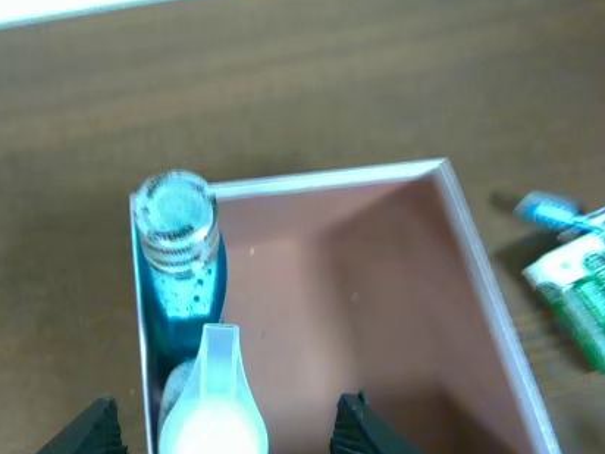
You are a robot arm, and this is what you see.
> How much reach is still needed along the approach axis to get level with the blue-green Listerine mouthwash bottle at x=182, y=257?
around 10.1 cm
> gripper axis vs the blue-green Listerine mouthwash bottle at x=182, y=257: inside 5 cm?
yes
